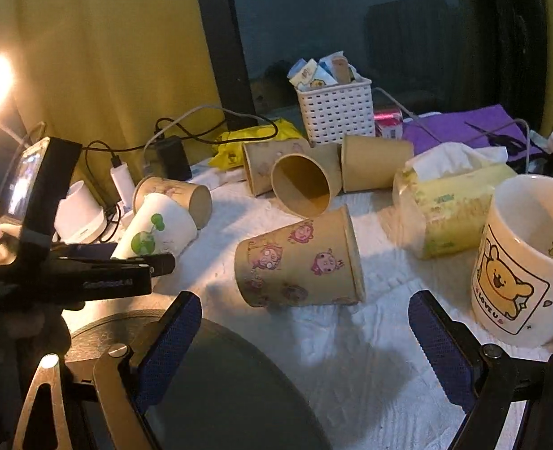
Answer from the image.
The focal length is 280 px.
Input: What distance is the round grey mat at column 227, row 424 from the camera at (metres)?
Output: 0.137 meters
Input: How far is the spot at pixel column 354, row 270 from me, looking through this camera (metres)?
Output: 0.157 meters
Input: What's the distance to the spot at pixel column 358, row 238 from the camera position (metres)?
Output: 0.254 meters
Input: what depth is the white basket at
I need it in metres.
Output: 0.337 meters
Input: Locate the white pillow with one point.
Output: Not in frame
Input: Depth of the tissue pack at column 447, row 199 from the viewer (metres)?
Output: 0.185 meters
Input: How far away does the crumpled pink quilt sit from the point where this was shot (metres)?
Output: Not in the image
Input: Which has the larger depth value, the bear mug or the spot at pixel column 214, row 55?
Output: The spot at pixel column 214, row 55
